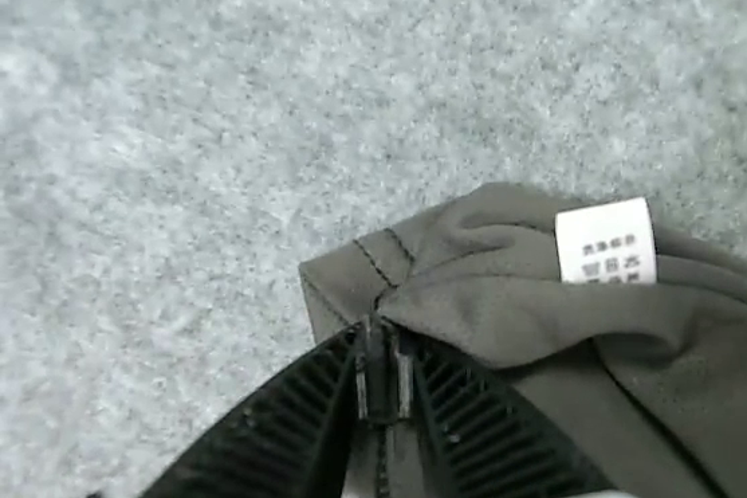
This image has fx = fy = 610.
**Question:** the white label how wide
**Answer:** 1.8cm

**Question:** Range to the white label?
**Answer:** 11.7cm

